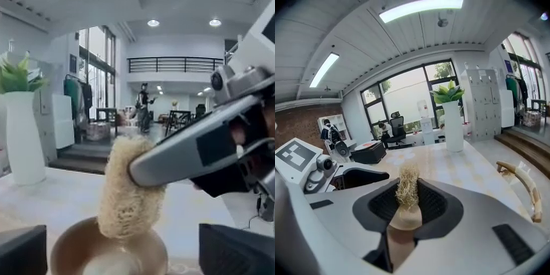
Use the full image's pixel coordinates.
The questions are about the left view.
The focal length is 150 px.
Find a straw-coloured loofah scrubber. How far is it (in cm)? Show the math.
Location: (132, 189)
Edges: (104, 182), (165, 193)
Span in pixels = √((165 − 104)² + (193 − 182)²) = 62 px
Real span ≈ 5.4 cm
Distance = focal length × real span ÷ span in pixels = 150 × 5.4 ÷ 62 = 13.1 cm
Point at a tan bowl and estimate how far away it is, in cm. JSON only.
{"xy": [109, 266], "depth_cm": 15.0}
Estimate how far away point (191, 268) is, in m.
0.15
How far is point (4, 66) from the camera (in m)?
0.26
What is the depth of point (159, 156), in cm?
11.3
